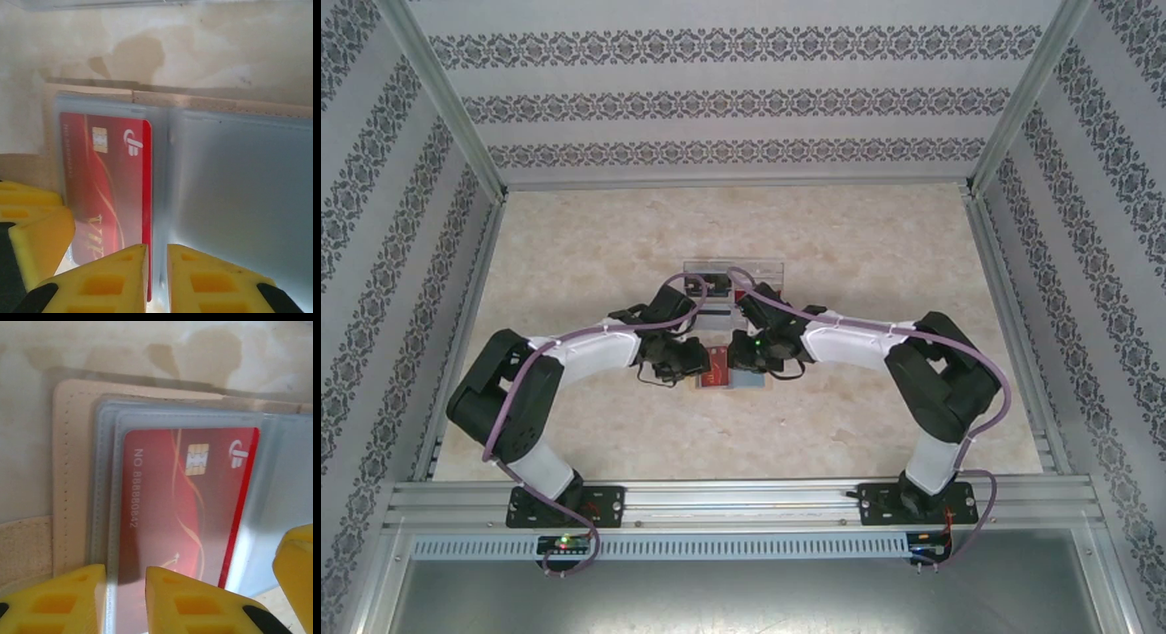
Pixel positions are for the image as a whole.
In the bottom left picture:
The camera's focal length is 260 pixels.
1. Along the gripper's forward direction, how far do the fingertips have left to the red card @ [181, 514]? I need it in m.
0.015 m
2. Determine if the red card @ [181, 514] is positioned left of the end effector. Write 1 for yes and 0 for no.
0
